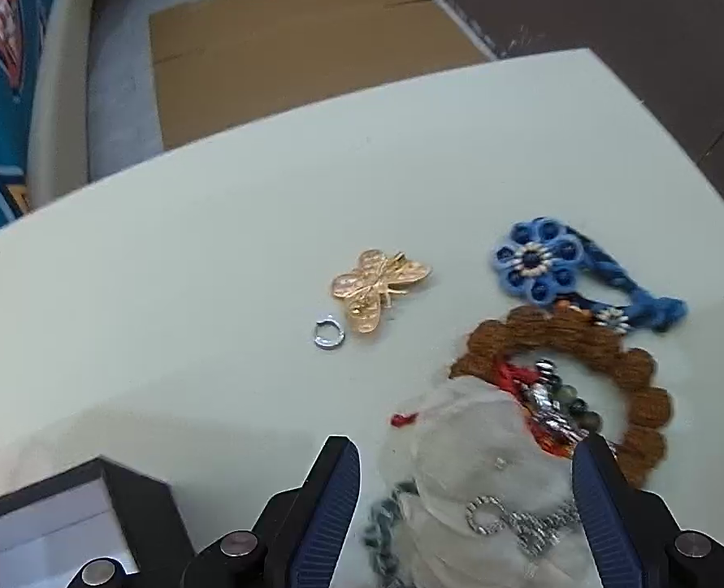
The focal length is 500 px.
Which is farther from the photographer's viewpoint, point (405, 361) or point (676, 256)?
point (676, 256)

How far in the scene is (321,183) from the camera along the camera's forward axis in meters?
0.235

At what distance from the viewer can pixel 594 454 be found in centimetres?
9.1

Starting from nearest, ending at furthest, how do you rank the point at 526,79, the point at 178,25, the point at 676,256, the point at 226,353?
1. the point at 226,353
2. the point at 676,256
3. the point at 526,79
4. the point at 178,25

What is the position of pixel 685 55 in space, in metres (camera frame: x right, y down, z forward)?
(0.432, -0.348, 0.536)

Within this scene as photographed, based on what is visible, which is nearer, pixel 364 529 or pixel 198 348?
pixel 364 529

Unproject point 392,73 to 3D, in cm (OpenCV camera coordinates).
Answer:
(4.5, -43.7, 92.7)

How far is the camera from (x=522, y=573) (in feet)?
0.464

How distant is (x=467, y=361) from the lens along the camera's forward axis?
0.179 metres

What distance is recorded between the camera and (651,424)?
0.170m

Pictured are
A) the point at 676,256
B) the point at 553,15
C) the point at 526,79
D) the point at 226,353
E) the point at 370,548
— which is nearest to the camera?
the point at 370,548

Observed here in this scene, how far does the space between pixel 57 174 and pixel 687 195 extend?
61.6cm

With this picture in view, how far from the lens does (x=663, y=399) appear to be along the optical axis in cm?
17.3

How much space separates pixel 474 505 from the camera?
0.151 m

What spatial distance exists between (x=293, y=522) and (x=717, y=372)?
0.210m

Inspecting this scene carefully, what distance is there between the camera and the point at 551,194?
0.235m

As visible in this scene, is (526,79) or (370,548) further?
(526,79)

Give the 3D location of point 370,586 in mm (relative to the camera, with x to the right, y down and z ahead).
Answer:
(-1, 103, 156)

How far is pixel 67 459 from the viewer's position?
17.2 centimetres

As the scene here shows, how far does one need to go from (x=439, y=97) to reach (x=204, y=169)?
13.3 centimetres

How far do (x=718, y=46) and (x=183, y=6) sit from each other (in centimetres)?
115.4

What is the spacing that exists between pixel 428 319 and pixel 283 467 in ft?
0.272

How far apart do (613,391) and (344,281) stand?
12.4 cm
